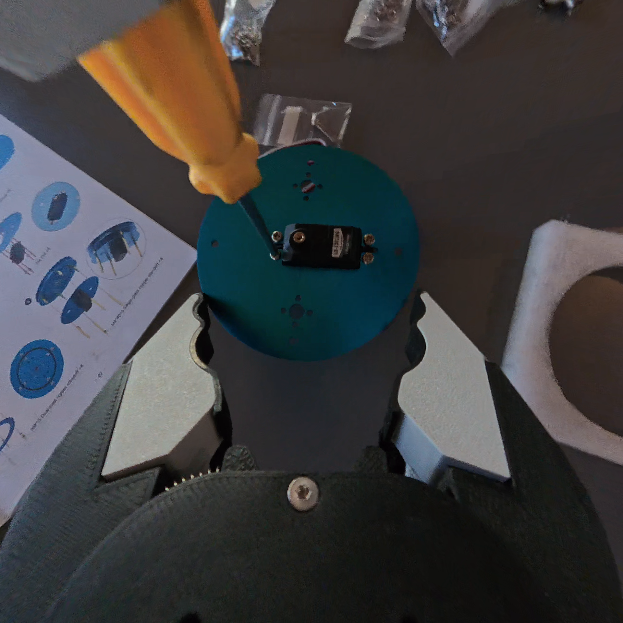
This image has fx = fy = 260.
Input: Depth reading at the small black servo @ 322,247 (inches)?
Output: Roughly 5.1 inches from the viewpoint.
Input: Distance from camera: which is greater, the screwdriver @ 175,101 or the round teal plate @ 269,303?
Output: The round teal plate is further.
Input: Which of the point at 36,395 or the point at 164,386 is the shorter distance from the camera?
Output: It looks like the point at 164,386 is nearer.
Input: distance camera the point at 549,160
Measure in inches.
Output: That's 6.5 inches.
Input: From the camera's point of view, is the point at 569,368 more than 3 inches away? Reply YES or NO.
Output: YES
Input: Where along the depth axis is the point at 211,414, counting from the camera (inches)?
Output: Around 2.7 inches.
Input: I want to know how far the point at 26,447 is from the round teal plate @ 269,303. Measure in inches.
Output: Just about 7.7 inches.
